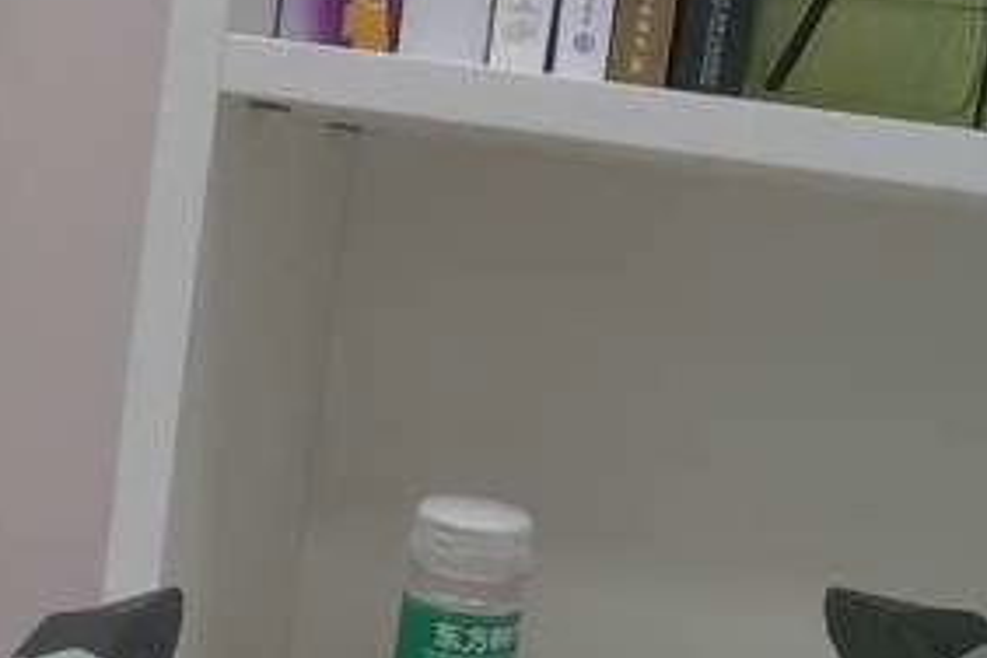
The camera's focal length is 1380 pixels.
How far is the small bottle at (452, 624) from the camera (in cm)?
45.2
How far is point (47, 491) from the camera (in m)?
0.698
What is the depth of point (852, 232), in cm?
63.0
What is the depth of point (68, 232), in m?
0.686
